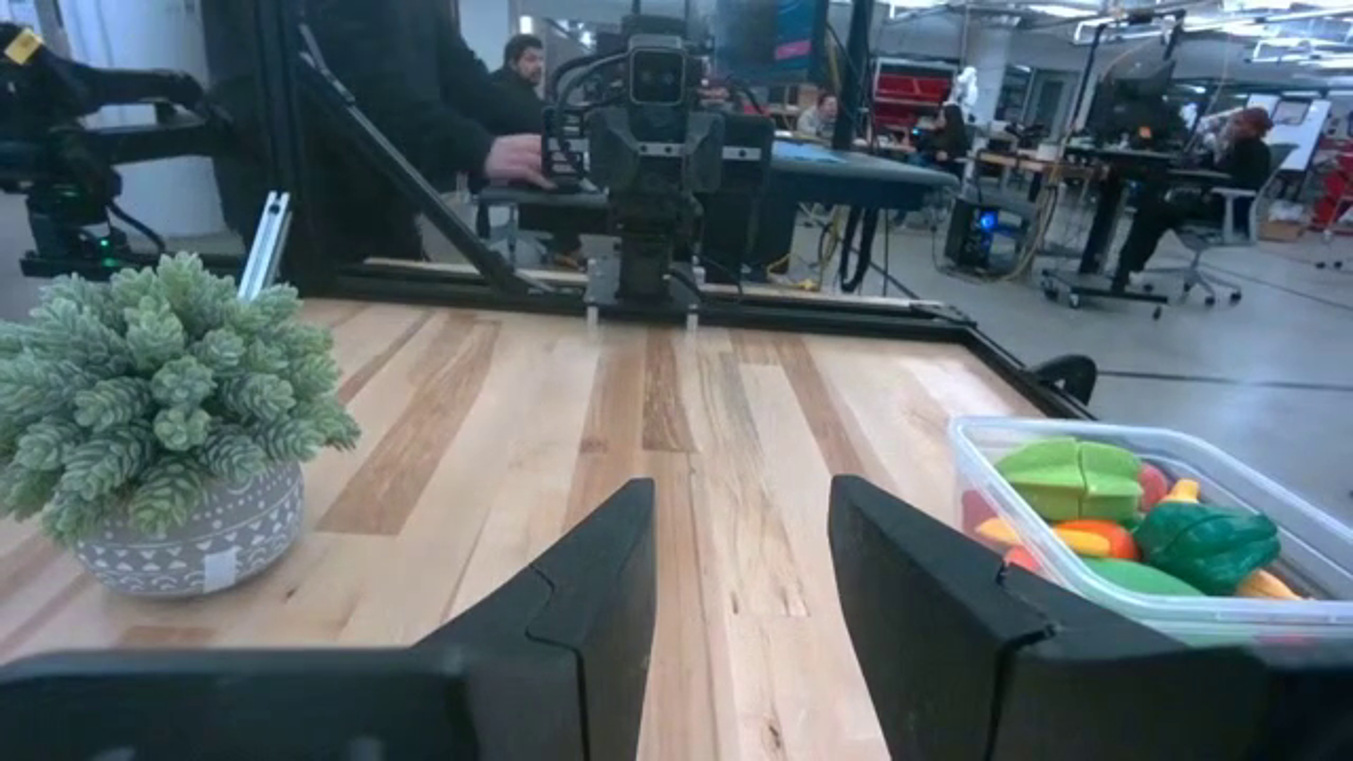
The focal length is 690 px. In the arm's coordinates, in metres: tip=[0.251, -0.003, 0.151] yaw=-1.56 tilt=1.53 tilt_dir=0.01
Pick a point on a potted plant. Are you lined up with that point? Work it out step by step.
Potted plant: at (172, 409)
Going straight down, the gripper lands: below the image
Gap right in the image ≈ -0.199 m
Gap up in the image ≈ 0.146 m
Image right, in the arm's axes = (cos(yaw), sin(yaw)) = (cos(-1.56), sin(-1.56)) = (0.011, -1.000)
Image up, in the arm's axes = (-sin(yaw), cos(yaw)) = (1.000, 0.011)
Move = gap right × image right + gap up × image up = -0.199 × (0.011, -1.000) + 0.146 × (1.000, 0.011) = (0.144, 0.201) m
Goal = tip + move = (0.251, -0.003) + (0.144, 0.201) = (0.395, 0.198) m
Length of the move = √(0.144² + 0.201²) = 0.247 m
Lined up (within 0.02 m)? 0.247 ≥ 0.02, so no
